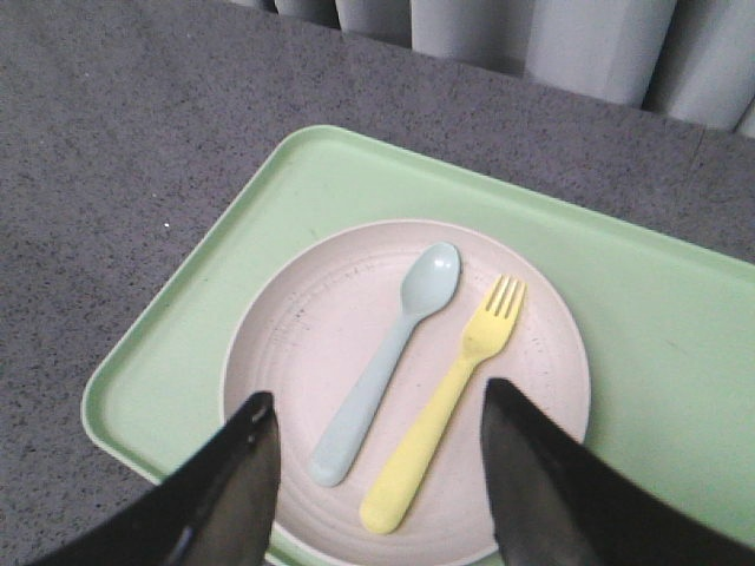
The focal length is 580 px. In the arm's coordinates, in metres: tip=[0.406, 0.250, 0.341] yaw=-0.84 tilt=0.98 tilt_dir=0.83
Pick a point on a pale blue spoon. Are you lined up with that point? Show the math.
Pale blue spoon: at (383, 367)
Spot straight below the gripper: below the picture
Gap right in the picture ≈ -0.031 m
Gap up in the picture ≈ 0.109 m
Picture right, in the arm's axes = (cos(yaw), sin(yaw)) = (cos(-0.84), sin(-0.84)) = (0.667, -0.745)
Picture up, in the arm's axes = (-sin(yaw), cos(yaw)) = (0.745, 0.667)
Move = gap right × picture right + gap up × picture up = -0.031 × (0.667, -0.745) + 0.109 × (0.745, 0.667) = (0.061, 0.096) m
Target = tip + move = (0.406, 0.250) + (0.061, 0.096) = (0.467, 0.346) m
Distance to move = √(0.061² + 0.096²) = 0.114 m
Lined up (within 0.02 m)? 0.114 ≥ 0.02, so no
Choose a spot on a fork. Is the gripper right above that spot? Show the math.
Fork: at (442, 407)
Spot straight below the gripper: below the picture
Gap right in the picture ≈ 0.001 m
Gap up in the picture ≈ 0.082 m
Picture right, in the arm's axes = (cos(yaw), sin(yaw)) = (cos(-0.84), sin(-0.84)) = (0.667, -0.745)
Picture up, in the arm's axes = (-sin(yaw), cos(yaw)) = (0.745, 0.667)
Move = gap right × picture right + gap up × picture up = 0.001 × (0.667, -0.745) + 0.082 × (0.745, 0.667) = (0.062, 0.054) m
Target = tip + move = (0.406, 0.250) + (0.062, 0.054) = (0.468, 0.304) m
Distance to move = √(0.062² + 0.054²) = 0.082 m
Lined up (within 0.02 m)? 0.082 ≥ 0.02, so no
